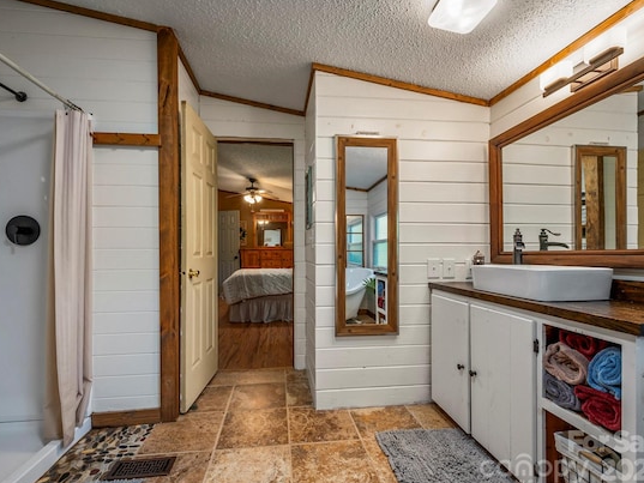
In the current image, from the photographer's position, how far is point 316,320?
199 centimetres

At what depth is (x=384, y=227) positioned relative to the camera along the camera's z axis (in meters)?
2.07

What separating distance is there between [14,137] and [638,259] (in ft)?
10.6

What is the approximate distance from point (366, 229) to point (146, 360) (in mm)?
1635

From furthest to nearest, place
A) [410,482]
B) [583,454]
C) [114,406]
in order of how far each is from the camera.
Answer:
[114,406], [410,482], [583,454]

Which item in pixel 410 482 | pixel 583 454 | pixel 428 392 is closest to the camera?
pixel 583 454

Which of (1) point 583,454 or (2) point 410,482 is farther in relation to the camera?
(2) point 410,482

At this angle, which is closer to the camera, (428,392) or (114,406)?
(114,406)

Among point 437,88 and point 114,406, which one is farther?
point 437,88

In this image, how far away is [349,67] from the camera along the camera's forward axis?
199cm

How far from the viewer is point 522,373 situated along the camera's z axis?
4.33 feet

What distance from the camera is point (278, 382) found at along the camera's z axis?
2374 mm

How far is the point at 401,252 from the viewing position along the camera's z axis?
208 centimetres

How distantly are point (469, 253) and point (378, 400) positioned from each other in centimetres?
120

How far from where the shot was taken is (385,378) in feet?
6.71

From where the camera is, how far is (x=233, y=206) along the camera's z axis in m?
7.27

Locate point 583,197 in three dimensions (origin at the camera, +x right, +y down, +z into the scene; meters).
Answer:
(1.35, -0.23, 1.62)

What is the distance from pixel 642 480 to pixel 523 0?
185 cm

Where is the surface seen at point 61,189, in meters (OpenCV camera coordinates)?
(-1.40, -0.28, 1.54)

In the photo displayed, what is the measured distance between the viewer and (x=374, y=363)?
6.67 ft

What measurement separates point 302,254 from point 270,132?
1.14 meters

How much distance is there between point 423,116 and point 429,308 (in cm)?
133

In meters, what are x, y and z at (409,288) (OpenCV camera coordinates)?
(0.60, 0.33, 2.09)
